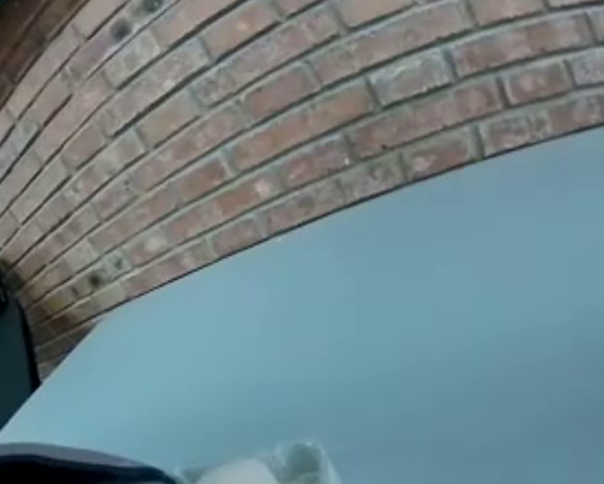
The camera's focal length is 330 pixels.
(1) What's the distance from my viewpoint to the spot at pixel (235, 362)?
Solution: 28.8 centimetres.
(2) please estimate depth for the spot at pixel (425, 320)
Solution: 24.4 centimetres.
(3) Which of the spot at pixel (427, 266) or the spot at pixel (458, 86) is the shorter distance from the camera?
Solution: The spot at pixel (427, 266).
